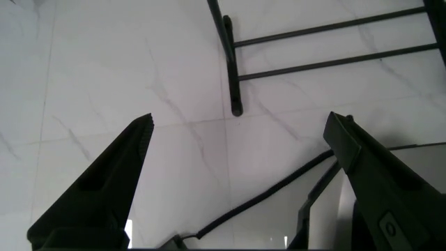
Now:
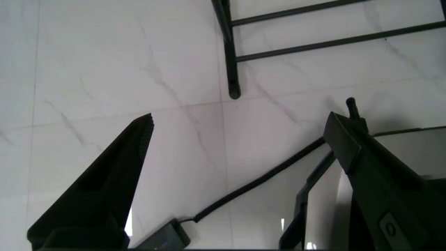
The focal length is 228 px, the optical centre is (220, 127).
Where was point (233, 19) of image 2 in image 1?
[235, 41]
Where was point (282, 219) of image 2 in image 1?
[285, 236]
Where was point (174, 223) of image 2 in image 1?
[177, 239]
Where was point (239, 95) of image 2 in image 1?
[241, 113]
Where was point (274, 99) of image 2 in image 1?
[276, 116]
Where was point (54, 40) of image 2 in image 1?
[65, 59]
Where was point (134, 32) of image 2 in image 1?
[141, 52]
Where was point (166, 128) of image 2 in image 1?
[170, 144]
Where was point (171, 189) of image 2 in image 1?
[174, 205]
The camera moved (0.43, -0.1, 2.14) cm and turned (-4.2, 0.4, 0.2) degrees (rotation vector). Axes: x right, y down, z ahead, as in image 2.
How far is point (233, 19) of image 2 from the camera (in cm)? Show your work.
Same point in image 1: (235, 41)
Lens distortion: small
Without the rotation = (235, 41) rotated by (4.2, -0.4, -0.2) degrees = (234, 21)
Shift in y = 21 - 19 = 2 px, too small to triangulate
Estimated depth ~ 84.0 cm
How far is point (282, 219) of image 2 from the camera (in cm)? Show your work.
Same point in image 1: (285, 236)
Lens distortion: small
Without the rotation = (285, 236) rotated by (4.2, -0.4, -0.2) degrees = (282, 216)
Shift in y = 216 - 219 = -3 px, too small to triangulate
Estimated depth ~ 71.5 cm
